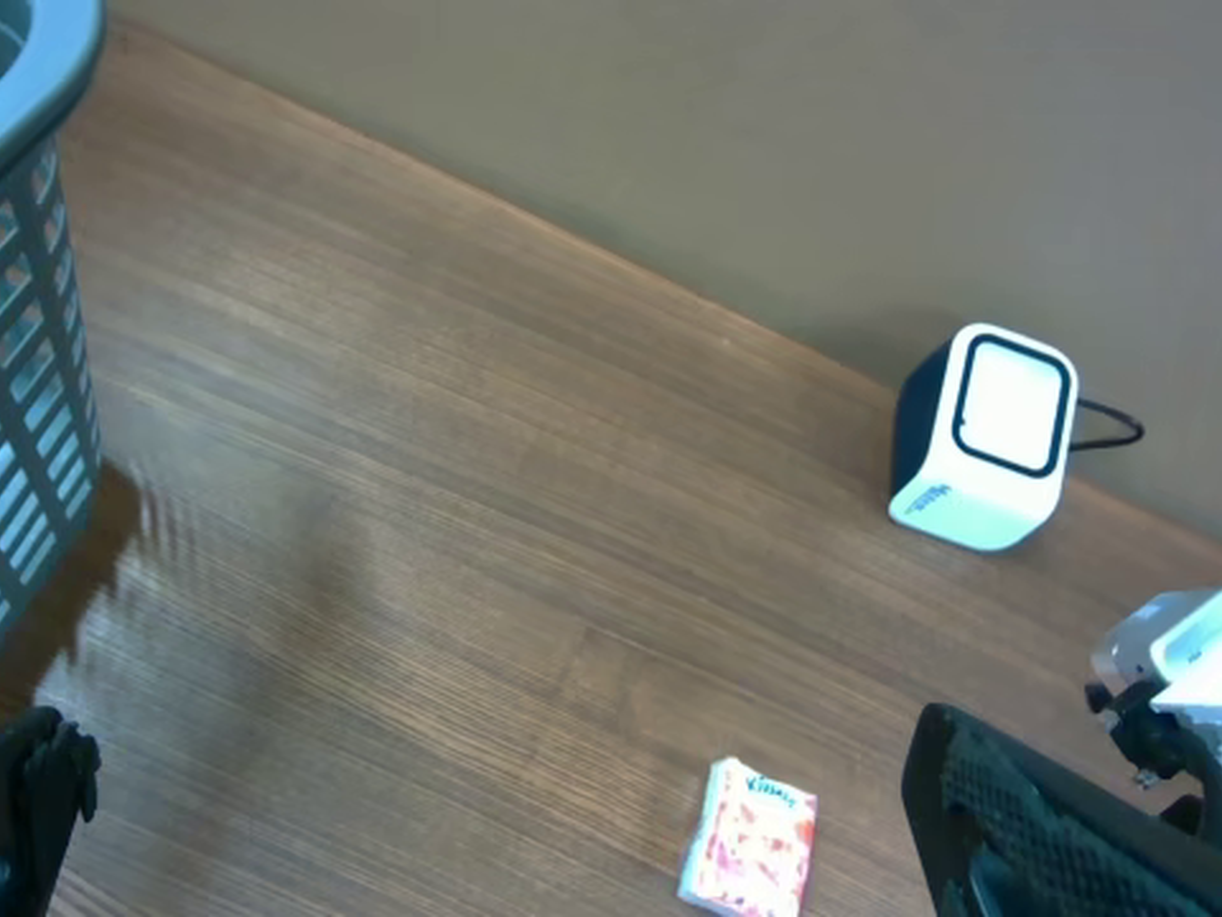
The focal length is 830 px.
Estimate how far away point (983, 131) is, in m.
0.467
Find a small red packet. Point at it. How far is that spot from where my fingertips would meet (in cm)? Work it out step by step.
Where the fingertips would meet: pixel (486, 752), depth ≈ 9.5 cm
Small red packet: pixel (744, 874), depth ≈ 39.1 cm
Forward = object depth - fingertip depth = 39.1 - 9.5 = 29.6 cm
Right of the fingertips ≈ 12.0 cm
Down from the fingertips ≈ 16.4 cm
Total distance = sqrt(forward^2 + right^2 + down^2) = sqrt(29.6^2 + 12.0^2 + 16.4^2) = 35.9 cm
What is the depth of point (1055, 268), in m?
0.512
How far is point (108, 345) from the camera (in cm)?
50.4
